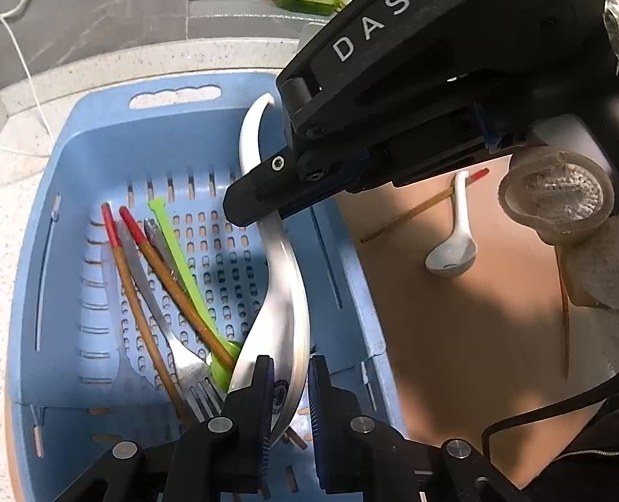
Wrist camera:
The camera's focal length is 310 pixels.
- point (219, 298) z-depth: 0.208 m.
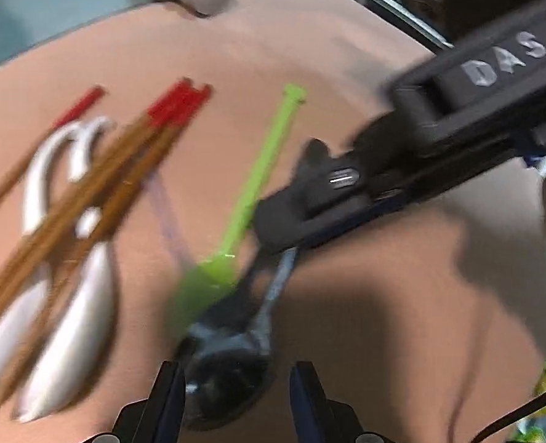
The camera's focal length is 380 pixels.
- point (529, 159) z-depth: 0.114 m.
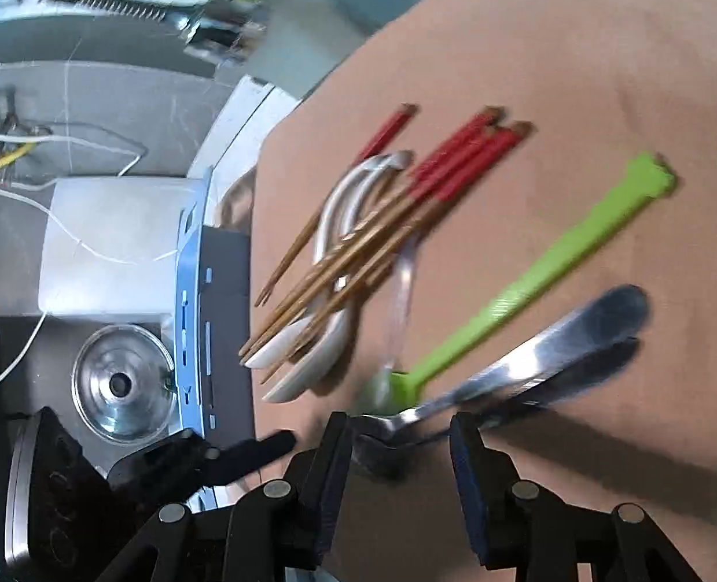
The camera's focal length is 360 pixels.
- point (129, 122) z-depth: 0.470 m.
